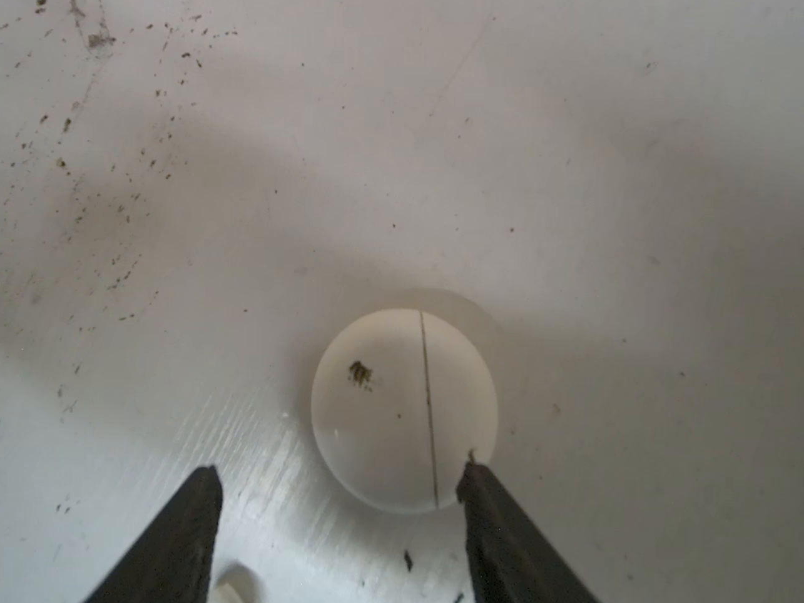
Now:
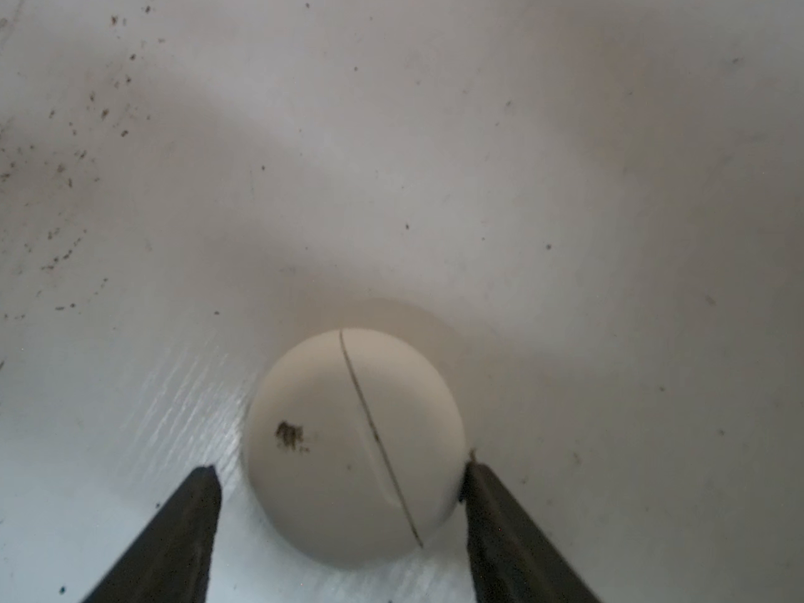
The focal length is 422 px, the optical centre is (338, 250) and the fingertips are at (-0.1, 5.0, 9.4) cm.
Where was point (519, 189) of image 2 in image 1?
[482, 185]
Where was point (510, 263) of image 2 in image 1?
[481, 246]
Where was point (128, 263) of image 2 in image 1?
[174, 277]
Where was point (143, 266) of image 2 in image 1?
[186, 279]
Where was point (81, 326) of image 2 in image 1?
[139, 331]
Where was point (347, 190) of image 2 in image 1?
[343, 201]
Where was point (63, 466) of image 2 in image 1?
[127, 450]
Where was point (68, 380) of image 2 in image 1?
[129, 377]
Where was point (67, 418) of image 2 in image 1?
[129, 409]
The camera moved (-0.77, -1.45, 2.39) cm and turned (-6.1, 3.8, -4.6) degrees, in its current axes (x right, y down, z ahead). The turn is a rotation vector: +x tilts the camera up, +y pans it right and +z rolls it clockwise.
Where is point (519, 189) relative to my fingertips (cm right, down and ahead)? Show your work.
Match in image 1: (482, 185)
Lens distortion: small
With the camera's turn undone = (482, 185) rotated by (6.1, -3.8, 4.6) degrees = (461, 151)
Parallax in x = 461 - 519 = -58 px
Pixels from centre = 461 - 338 = 123 px
Depth = (focal length * move right - pixels from centre * move ahead) / parallax = (422 * (-0.77) - 123 * 2.39) / (-58) = (-324.94 - 293.97) / (-58) = -618.91 / (-58) = 10.7 cm
Right of the camera = (x - centre x) * depth / focal length = (519 - 338) * 10.7 / 422 = 4.6 cm
Down from the camera = (y - centre y) * depth / focal length = (189 - 250) * 10.7 / 422 = -1.5 cm
From the fingertips = (right, down, depth) - fingertips = (4.6, -1.5, 10.7) - (-0.1, 5.0, 9.4) = (4.7, -6.5, 1.3) cm
Between the fingers? no
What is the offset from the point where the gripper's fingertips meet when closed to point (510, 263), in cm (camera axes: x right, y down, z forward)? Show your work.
Match in image 1: (481, 246)
Lens distortion: small
With the camera's turn undone = (481, 246) rotated by (6.1, -3.8, 4.6) degrees = (453, 212)
Parallax in x = 453 - 510 = -57 px
Pixels from centre = 453 - 338 = 115 px
Depth = (focal length * move right - pixels from centre * move ahead) / parallax = (422 * (-0.77) - 115 * 2.39) / (-57) = (-324.94 - 274.85) / (-57) = -599.79 / (-57) = 10.5 cm
Right of the camera = (x - centre x) * depth / focal length = (510 - 338) * 10.5 / 422 = 4.3 cm
Down from the camera = (y - centre y) * depth / focal length = (263 - 250) * 10.5 / 422 = 0.3 cm
From the fingertips = (right, down, depth) - fingertips = (4.3, 0.3, 10.5) - (-0.1, 5.0, 9.4) = (4.4, -4.7, 1.1) cm
Between the fingers? no
